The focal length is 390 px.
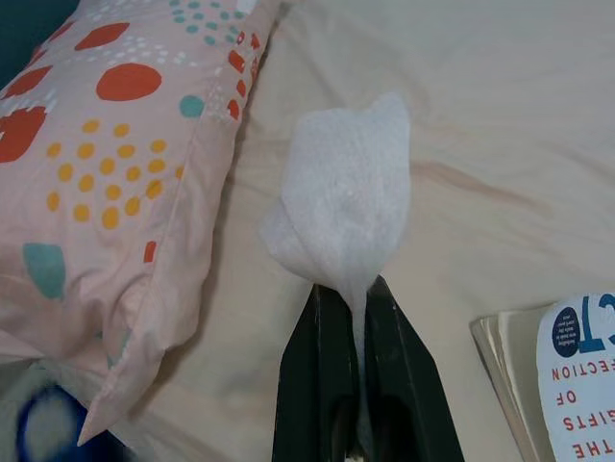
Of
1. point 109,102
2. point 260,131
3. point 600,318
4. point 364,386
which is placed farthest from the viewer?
point 260,131

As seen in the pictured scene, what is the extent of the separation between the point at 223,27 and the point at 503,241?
1.329ft

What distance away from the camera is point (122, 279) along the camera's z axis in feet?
0.972

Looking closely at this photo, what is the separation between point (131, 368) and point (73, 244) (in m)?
0.106

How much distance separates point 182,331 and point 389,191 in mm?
275

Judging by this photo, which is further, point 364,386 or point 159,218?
point 159,218

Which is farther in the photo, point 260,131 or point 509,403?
point 260,131

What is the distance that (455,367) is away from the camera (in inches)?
13.14

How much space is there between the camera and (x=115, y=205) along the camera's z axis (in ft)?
1.039

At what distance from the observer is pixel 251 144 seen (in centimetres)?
50.9

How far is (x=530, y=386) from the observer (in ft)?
0.948

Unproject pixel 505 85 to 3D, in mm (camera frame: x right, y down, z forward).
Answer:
(251, -182, 495)

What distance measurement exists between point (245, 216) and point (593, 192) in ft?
1.206

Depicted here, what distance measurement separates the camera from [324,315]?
3.04 inches

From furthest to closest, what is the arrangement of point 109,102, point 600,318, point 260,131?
point 260,131
point 109,102
point 600,318

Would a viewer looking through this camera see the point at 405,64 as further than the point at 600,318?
Yes

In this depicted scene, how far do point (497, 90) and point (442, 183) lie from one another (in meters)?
0.165

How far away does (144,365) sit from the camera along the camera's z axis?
298 millimetres

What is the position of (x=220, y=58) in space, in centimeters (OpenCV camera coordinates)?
(-10.3, -19.9, 45.6)

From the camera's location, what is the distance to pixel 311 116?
0.103m

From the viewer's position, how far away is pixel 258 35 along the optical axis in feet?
1.764

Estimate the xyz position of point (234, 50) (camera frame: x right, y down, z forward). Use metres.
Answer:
(-0.090, -0.219, 0.480)

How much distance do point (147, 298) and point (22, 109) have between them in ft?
0.794
